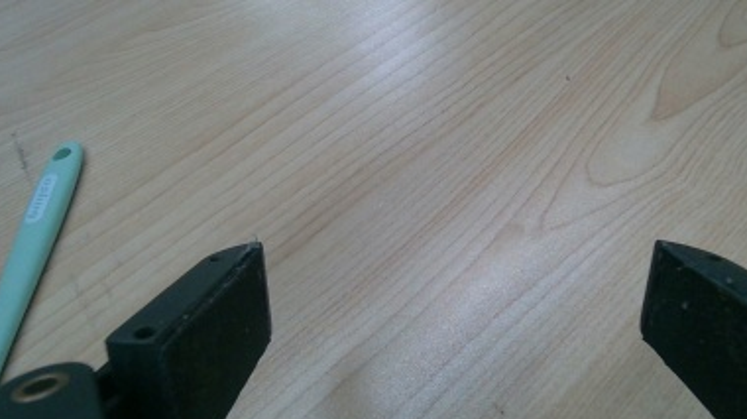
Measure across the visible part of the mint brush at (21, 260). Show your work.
Actual span ≈ 1.4 cm
Opposite edges: (9, 256), (44, 269)
Span in the image = √((44 − 9)² + (269 − 256)²) = 37 px
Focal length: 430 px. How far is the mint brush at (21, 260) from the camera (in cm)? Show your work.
Distance = focal length × actual span ÷ span in the image = 430 × 1.4 ÷ 37 = 16.3 cm
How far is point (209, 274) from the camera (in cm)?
7.8
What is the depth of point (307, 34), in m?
0.219
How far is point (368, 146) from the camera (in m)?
0.176
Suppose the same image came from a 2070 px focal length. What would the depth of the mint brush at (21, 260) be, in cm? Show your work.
Distance = focal length × actual span ÷ span in the image = 2070 × 1.4 ÷ 37 = 78.3 cm
